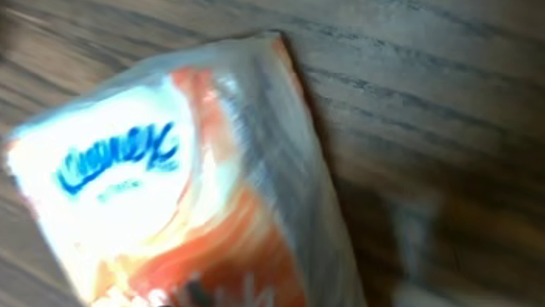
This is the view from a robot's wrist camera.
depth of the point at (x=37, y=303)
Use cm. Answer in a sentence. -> I'd say 15.2 centimetres.
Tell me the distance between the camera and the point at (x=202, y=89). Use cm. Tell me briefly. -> Depth: 8.1 centimetres.
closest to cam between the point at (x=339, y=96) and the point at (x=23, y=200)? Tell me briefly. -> the point at (x=339, y=96)
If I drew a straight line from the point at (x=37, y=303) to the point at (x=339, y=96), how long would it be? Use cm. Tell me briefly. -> Looks like 11.3 centimetres.
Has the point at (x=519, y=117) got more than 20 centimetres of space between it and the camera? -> No
